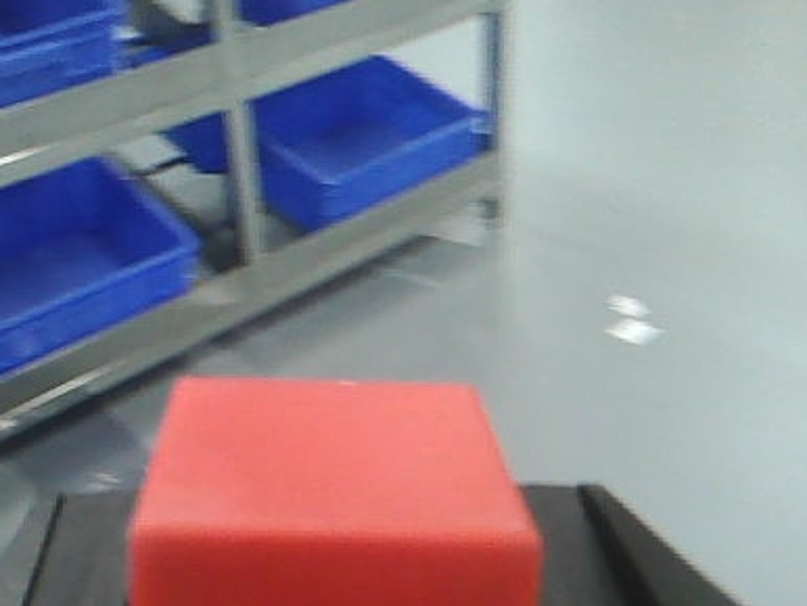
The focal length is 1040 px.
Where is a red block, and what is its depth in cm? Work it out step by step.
Position in the image: (339, 544)
Opposite edges: (130, 596), (536, 596)
Size in pixels = 536 − 130 = 406 px
Actual size ≈ 3.2 cm
Depth = focal length × actual size ÷ size in pixels = 1040 × 3.2 ÷ 406 = 8.2 cm
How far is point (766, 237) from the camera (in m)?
2.047
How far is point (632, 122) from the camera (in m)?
2.575
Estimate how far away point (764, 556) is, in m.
1.458
